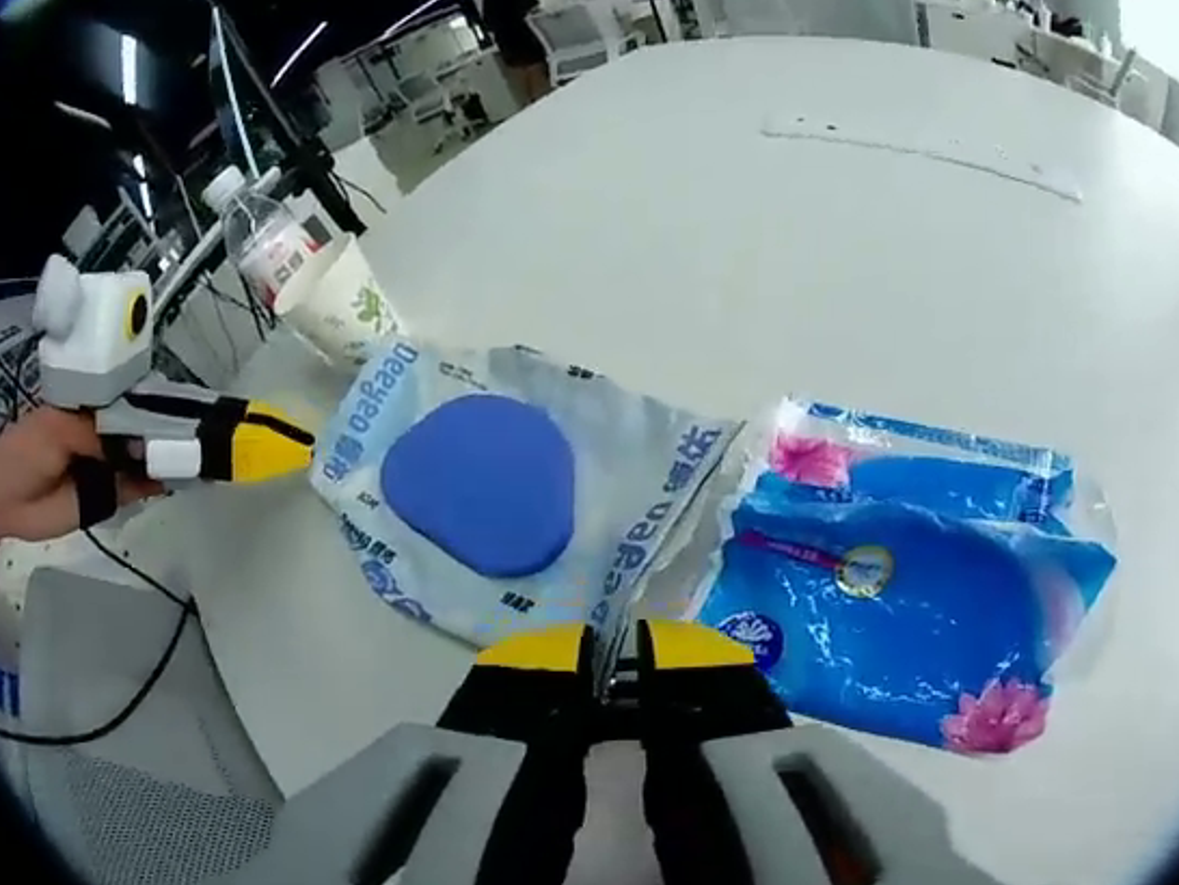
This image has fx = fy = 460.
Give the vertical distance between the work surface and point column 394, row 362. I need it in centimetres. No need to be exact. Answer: 3
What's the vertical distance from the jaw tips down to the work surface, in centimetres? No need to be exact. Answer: 2
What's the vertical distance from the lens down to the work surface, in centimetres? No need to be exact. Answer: 15
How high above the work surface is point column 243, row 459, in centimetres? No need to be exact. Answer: 6
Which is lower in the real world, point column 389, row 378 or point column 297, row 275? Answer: point column 389, row 378
